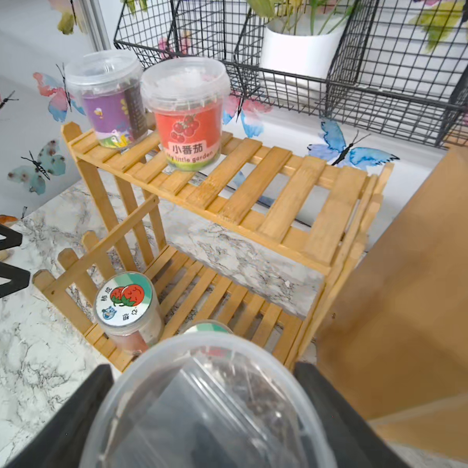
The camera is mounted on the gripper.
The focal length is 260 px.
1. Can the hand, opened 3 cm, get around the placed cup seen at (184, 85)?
no
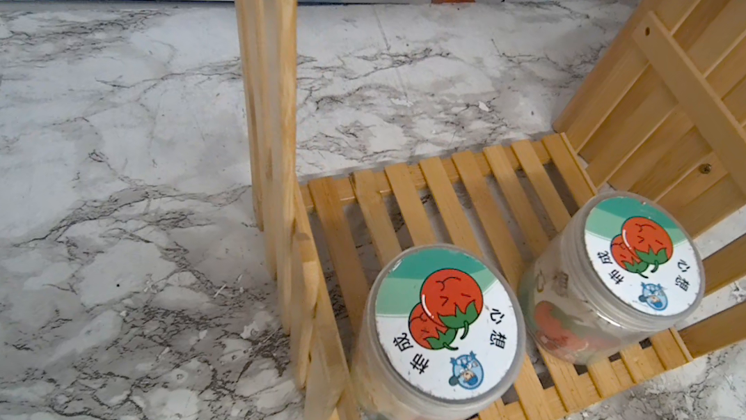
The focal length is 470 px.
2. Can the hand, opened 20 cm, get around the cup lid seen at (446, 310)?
yes
